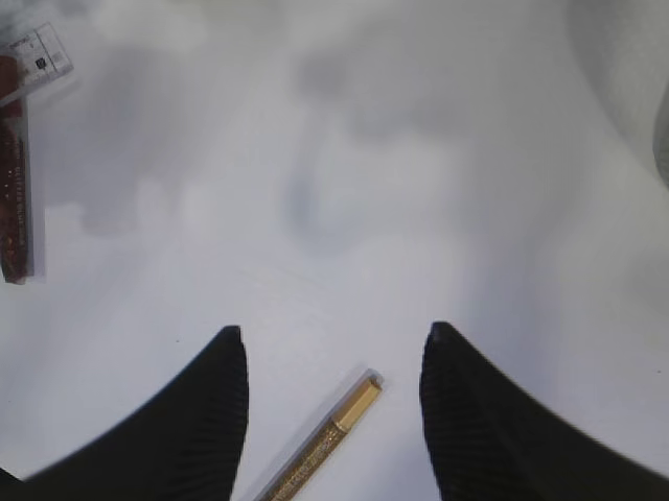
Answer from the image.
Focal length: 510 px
Q: What depth does the camera see the gold glue tube at (325, 444) at, in cm? Roughly is fine. Digits only.
A: 30
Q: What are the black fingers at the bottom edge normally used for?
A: They are used for gripping and picking up objects.
Q: Work out how far the point at (37, 212) is from the camera's viewpoint. Answer in cm. Roughly is fine. Digits only.
A: 31
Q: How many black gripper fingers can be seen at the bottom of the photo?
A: There are two black gripper fingers.
Q: What distance is the point at (624, 25) from the camera at, in cm? Roughly is fine. Digits only.
A: 28
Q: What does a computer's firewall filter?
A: Network traffic
Q: What is the Euclidean distance between the point at (397, 413) and the point at (37, 212), in cm? Roughly is fine. Digits only.
A: 25
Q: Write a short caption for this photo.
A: Slim tubes on a white surface
